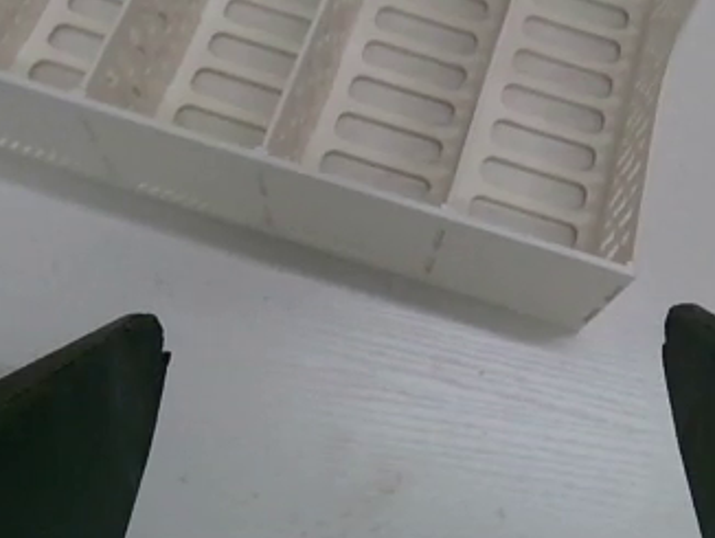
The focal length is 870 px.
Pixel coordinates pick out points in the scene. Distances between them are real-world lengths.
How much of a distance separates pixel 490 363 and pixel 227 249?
141 mm

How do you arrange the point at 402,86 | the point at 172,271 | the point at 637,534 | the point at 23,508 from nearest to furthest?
1. the point at 23,508
2. the point at 637,534
3. the point at 172,271
4. the point at 402,86

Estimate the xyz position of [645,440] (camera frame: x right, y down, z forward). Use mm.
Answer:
(140, 83, 414)

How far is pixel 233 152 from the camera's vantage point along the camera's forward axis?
0.355 m

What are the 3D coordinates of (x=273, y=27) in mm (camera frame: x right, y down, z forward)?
(-46, -131, 471)

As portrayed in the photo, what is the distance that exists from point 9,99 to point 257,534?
0.712 ft

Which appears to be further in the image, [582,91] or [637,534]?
[582,91]

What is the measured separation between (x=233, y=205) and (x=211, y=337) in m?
0.064

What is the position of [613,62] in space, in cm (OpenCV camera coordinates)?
(14.4, -11.6, 47.2)

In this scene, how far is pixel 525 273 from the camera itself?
37.8 cm

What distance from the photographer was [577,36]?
0.477 metres

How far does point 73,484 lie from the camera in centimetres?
11.9

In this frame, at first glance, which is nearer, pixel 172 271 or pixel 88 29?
pixel 172 271

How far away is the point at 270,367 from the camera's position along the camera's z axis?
421 mm

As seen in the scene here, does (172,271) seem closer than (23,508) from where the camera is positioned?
No

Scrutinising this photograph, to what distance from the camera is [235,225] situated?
440 mm

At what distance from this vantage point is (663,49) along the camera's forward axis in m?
0.398

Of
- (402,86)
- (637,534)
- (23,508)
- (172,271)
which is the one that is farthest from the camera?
(402,86)

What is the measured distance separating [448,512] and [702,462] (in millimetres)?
289

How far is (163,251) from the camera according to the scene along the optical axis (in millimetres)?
436

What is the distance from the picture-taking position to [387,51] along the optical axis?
470 mm

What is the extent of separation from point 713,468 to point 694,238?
35.4 cm

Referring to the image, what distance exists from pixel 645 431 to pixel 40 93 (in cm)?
31.3
